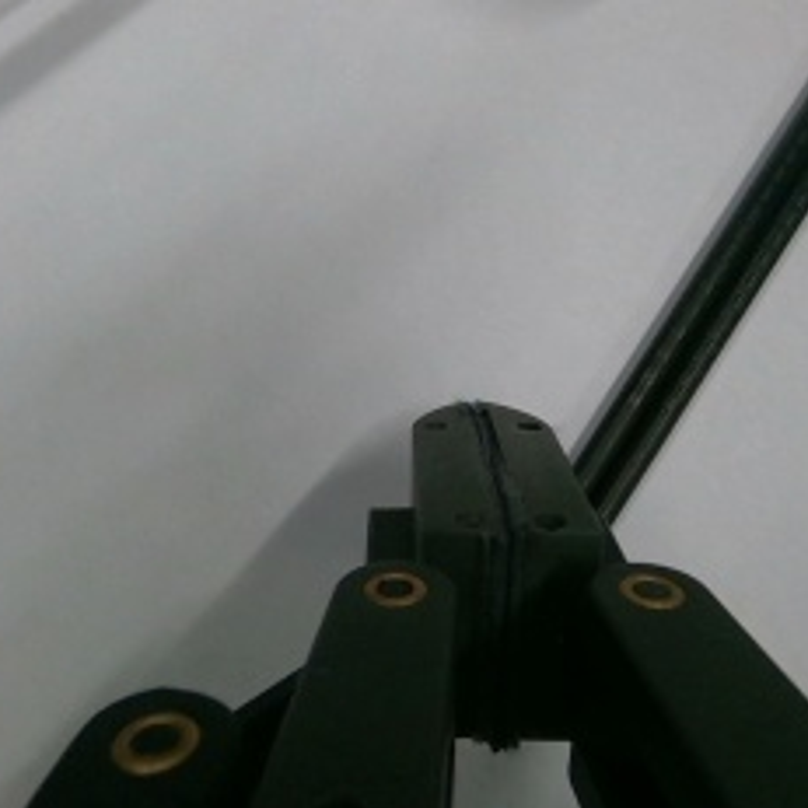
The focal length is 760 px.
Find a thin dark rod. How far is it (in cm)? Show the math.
Position in the image: (736, 260)
Edges: (718, 227), (775, 262)
Size in the image = sqrt((775 - 718)**2 + (262 - 227)**2) = 67 px
Real size ~ 1.2 cm
Distance = focal length * real size / size in the image = 760 * 1.2 / 67 = 13.6 cm
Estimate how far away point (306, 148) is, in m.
0.135
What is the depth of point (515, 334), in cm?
12.6
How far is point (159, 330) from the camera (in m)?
0.122
